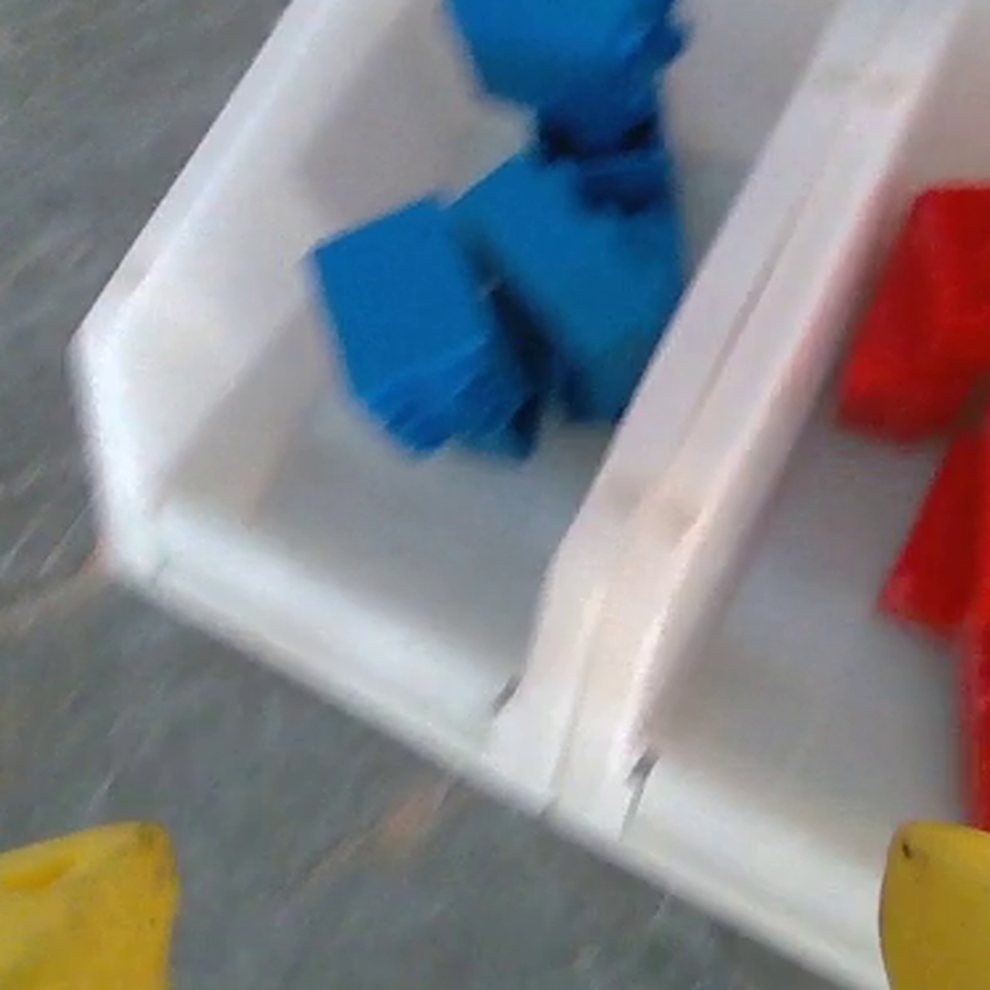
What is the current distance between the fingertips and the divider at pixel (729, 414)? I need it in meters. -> 0.100 meters
